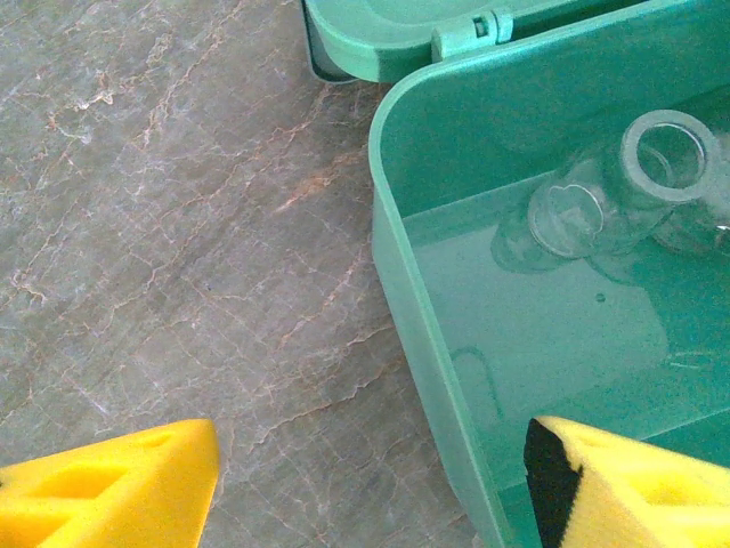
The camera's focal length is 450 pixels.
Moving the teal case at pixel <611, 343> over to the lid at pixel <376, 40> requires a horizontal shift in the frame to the left.
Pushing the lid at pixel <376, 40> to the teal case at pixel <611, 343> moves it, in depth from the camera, farther
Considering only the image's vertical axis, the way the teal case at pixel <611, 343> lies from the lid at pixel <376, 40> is down.
